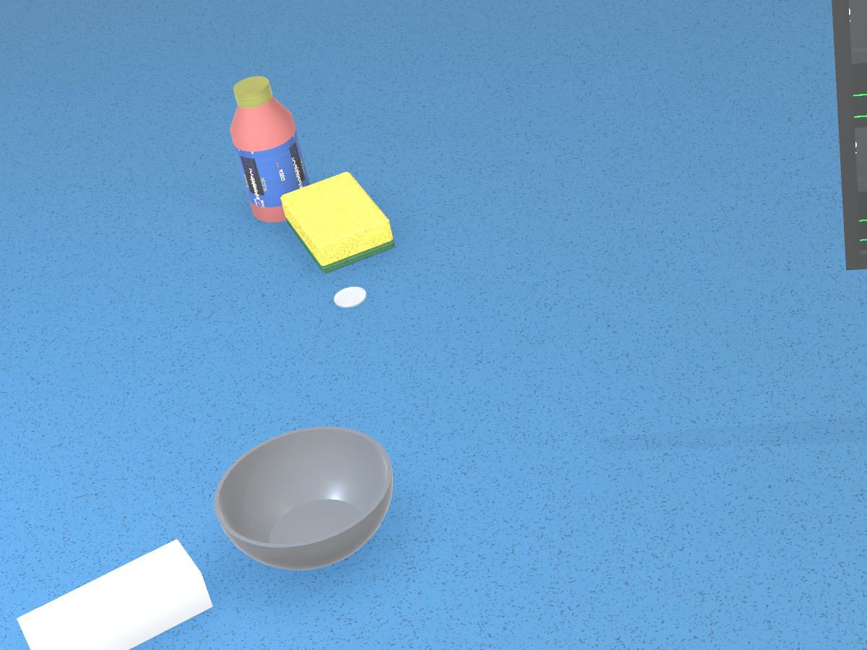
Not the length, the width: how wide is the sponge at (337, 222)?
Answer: approx. 0.2ft
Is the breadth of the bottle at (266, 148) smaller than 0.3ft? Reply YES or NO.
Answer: YES
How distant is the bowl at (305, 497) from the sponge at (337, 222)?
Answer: approx. 1.0ft
